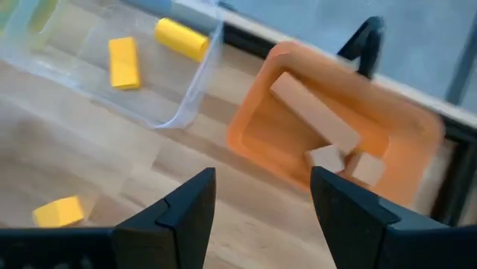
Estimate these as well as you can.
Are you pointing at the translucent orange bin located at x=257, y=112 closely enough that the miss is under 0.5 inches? No
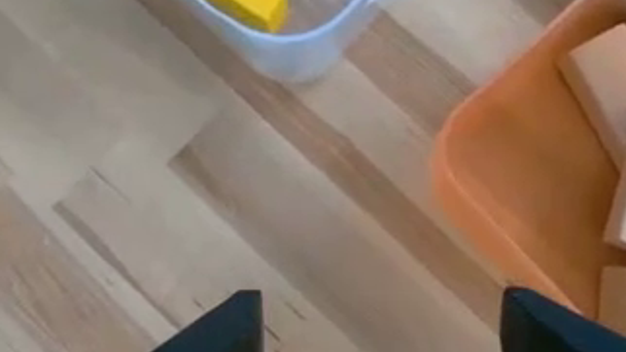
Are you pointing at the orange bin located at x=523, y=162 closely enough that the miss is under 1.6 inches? No
